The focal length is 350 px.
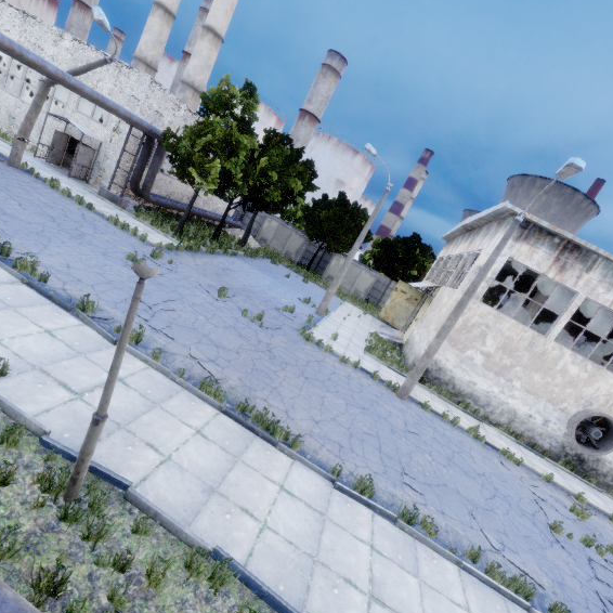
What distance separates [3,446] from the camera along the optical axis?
474cm

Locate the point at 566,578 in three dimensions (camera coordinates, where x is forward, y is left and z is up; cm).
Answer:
(867, -663, -695)

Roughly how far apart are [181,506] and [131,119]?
2119cm

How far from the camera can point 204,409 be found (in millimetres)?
7670

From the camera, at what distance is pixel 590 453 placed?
1720 centimetres

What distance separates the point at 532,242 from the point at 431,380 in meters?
8.67

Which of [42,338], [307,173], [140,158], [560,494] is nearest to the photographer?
[42,338]

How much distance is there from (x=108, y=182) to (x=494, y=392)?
2714 centimetres

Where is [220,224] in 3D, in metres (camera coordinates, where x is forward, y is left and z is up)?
(26.41, 6.54, 6.16)

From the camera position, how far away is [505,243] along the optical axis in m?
13.7

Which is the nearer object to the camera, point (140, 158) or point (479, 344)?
point (479, 344)

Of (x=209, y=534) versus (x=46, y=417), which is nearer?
(x=209, y=534)

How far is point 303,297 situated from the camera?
25232 mm

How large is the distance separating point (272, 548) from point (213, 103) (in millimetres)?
22357

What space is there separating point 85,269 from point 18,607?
35.3ft

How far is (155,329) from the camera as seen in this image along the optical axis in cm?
990

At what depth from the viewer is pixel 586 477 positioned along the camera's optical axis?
57.8ft

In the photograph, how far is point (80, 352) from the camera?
7.38 meters

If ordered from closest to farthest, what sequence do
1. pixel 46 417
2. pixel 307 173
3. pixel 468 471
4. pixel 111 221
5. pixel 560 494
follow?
pixel 46 417 → pixel 468 471 → pixel 560 494 → pixel 111 221 → pixel 307 173

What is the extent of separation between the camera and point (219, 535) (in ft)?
16.8

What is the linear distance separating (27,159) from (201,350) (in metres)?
20.8

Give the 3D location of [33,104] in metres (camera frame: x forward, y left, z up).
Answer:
(17.44, 13.61, 10.02)

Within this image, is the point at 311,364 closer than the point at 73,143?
Yes
